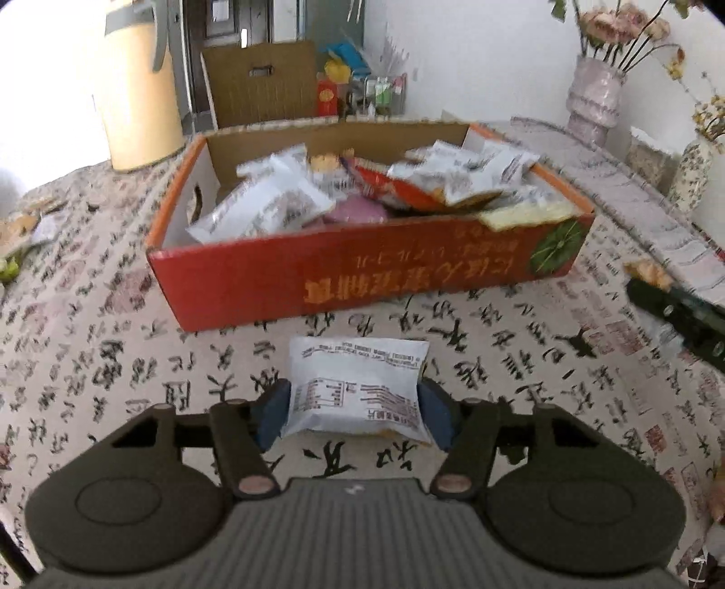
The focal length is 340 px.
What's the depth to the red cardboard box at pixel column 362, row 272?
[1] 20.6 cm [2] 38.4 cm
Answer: [1]
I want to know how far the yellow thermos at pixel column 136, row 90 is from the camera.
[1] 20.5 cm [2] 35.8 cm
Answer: [2]
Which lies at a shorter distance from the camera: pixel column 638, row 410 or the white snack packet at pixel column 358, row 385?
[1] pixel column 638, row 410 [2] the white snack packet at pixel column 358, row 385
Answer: [2]
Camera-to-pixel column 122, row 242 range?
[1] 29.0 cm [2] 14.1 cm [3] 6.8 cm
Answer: [1]
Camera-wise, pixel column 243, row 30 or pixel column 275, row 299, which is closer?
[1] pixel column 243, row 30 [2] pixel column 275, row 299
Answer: [2]
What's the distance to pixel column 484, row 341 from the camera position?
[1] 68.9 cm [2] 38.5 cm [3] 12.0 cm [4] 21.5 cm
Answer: [4]
